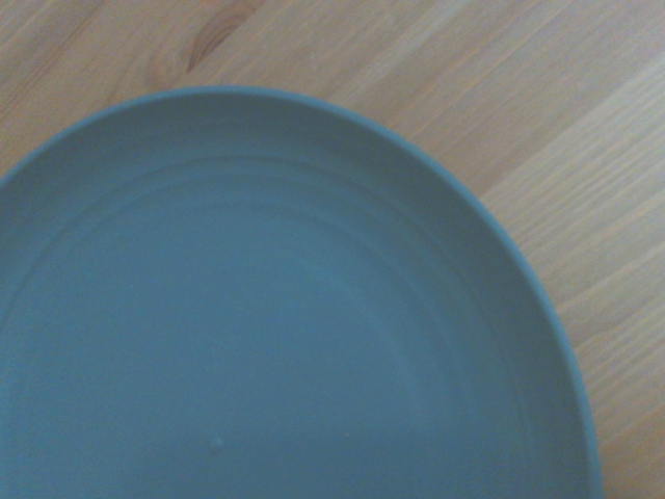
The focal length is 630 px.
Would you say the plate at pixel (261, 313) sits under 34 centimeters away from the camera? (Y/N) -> Y
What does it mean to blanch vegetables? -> Boil briefly, then cool in ice water.
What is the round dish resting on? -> The round dish is resting on a wooden surface.
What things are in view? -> A blue-grey round dish and a light wooden surface are in view.
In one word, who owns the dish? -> Unknown
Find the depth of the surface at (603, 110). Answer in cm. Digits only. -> 16.7
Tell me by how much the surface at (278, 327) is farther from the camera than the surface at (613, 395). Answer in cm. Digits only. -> 2.7
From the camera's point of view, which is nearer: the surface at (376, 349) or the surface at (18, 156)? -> surface at (376, 349)
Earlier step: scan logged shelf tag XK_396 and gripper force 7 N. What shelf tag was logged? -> XK_396
